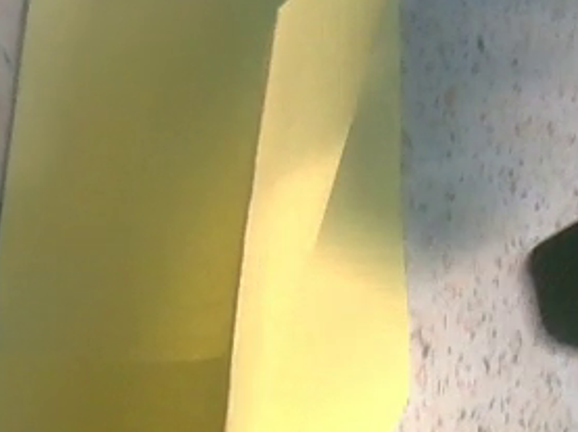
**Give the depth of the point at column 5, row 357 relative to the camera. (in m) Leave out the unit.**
0.101

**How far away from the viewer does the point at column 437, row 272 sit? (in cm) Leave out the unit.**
18.5

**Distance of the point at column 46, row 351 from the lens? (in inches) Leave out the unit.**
4.2

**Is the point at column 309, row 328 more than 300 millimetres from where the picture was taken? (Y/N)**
N

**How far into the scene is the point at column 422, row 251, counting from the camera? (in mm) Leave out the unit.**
182

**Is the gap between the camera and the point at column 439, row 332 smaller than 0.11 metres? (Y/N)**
N

